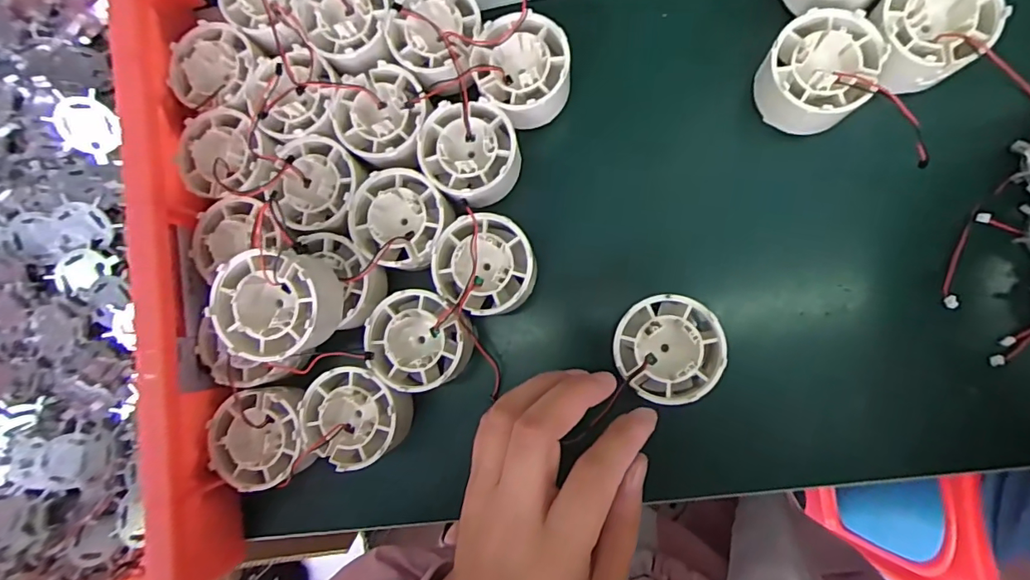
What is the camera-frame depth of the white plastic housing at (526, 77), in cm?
28.6
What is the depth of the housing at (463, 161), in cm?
28.8
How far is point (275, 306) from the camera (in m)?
0.240
